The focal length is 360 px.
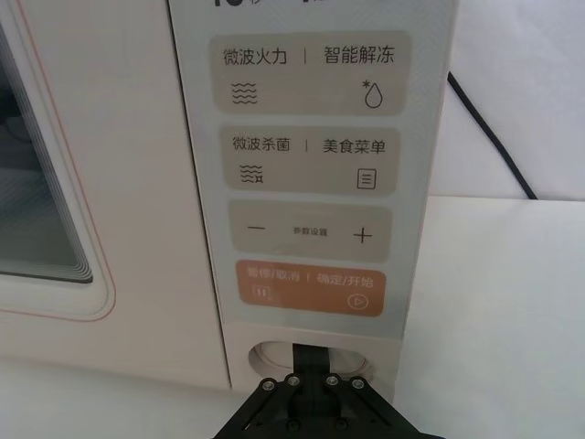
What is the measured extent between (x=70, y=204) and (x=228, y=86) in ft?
0.293

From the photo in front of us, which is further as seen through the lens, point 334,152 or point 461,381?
point 461,381

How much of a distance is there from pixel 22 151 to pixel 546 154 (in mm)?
444

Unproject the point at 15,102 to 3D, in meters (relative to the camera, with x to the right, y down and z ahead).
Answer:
(-0.102, -0.044, 0.132)

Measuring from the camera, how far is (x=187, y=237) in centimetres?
14.2

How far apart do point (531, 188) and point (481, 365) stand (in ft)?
0.882

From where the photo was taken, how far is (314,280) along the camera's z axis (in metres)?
0.141

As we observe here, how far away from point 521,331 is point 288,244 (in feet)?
0.636

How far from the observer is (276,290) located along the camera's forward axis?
0.480 ft

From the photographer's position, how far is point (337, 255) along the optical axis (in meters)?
0.133

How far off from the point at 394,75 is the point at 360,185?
0.035 meters

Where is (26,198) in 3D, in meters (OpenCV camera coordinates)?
(-0.116, -0.010, 0.156)

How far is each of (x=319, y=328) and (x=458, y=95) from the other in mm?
318

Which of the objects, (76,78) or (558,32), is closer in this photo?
(76,78)

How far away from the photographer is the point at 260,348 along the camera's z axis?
17.0 cm

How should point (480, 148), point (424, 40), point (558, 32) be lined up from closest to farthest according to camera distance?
point (424, 40) → point (558, 32) → point (480, 148)

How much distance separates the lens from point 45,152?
13.9 cm

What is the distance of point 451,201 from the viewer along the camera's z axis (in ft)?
1.311

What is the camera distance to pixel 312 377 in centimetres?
14.8

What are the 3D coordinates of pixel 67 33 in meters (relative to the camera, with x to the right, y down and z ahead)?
(-0.071, -0.059, 0.112)

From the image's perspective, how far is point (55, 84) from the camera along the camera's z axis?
12.2 cm

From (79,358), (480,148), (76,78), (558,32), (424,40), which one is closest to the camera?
(424,40)

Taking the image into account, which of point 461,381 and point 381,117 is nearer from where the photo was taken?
point 381,117
